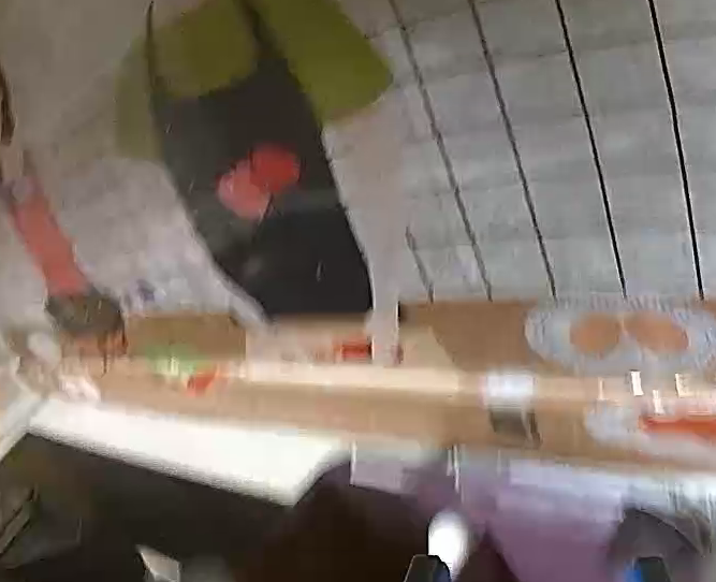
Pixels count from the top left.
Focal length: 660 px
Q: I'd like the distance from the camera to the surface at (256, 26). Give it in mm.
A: Roughly 362 millimeters
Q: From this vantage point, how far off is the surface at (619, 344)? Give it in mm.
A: Roughly 331 millimeters
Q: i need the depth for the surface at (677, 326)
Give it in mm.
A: Roughly 304 millimeters
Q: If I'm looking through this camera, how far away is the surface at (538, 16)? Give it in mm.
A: Roughly 267 millimeters
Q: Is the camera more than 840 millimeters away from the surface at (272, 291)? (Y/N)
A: N
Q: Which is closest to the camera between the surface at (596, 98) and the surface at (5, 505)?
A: The surface at (596, 98)
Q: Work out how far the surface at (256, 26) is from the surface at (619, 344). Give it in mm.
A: Roughly 274 millimeters
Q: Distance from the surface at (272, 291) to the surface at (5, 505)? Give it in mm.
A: Roughly 450 millimeters
